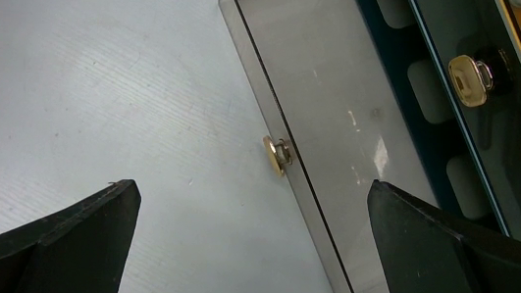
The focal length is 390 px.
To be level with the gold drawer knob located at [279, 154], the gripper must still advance 13 centimetres.
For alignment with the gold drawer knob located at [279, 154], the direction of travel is right.
